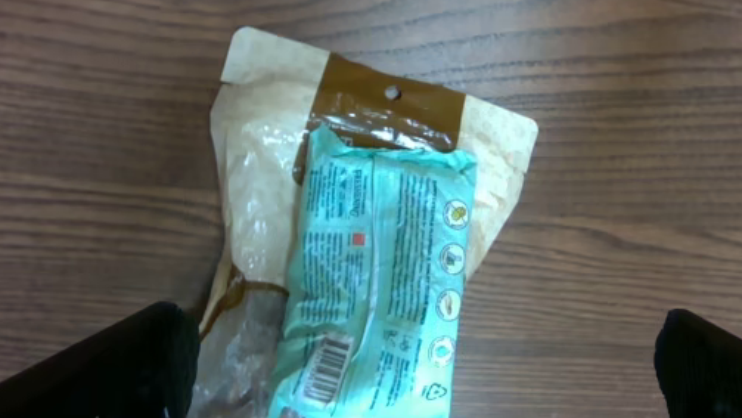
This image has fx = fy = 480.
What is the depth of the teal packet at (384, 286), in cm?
20.3
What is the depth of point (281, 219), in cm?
20.5
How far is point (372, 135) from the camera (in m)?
0.217
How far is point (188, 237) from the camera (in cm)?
22.8
